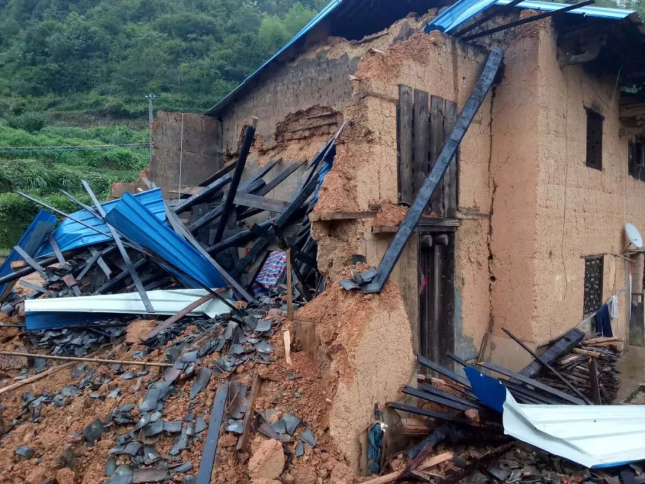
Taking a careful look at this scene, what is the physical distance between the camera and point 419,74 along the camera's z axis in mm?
5699

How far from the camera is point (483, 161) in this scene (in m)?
6.79

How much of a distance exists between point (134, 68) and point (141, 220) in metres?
38.7

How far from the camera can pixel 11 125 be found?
2761cm

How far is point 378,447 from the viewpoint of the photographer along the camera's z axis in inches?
171

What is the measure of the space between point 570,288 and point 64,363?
24.7ft

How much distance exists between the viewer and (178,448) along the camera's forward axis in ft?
13.3

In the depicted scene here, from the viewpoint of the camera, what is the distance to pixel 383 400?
14.9 feet

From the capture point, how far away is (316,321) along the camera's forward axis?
4.68 metres

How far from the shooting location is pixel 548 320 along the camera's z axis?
6914mm

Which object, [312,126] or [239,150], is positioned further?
[239,150]

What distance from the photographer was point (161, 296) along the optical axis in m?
6.68

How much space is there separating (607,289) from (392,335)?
654cm

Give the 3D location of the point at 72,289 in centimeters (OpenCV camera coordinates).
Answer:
(-382, 73, 710)

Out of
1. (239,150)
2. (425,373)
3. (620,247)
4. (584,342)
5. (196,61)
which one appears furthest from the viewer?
(196,61)

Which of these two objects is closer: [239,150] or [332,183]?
[332,183]

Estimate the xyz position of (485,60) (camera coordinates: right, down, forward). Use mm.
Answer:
(2321, -2575, 6594)

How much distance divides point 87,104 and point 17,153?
16036 mm

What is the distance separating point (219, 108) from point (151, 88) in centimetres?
3126

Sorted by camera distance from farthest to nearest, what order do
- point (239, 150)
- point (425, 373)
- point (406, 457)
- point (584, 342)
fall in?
point (239, 150), point (584, 342), point (425, 373), point (406, 457)

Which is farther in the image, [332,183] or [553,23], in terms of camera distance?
[553,23]

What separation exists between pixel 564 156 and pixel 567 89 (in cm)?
103

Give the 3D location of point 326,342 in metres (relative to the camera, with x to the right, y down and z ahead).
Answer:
(0.04, 0.98, 4.54)
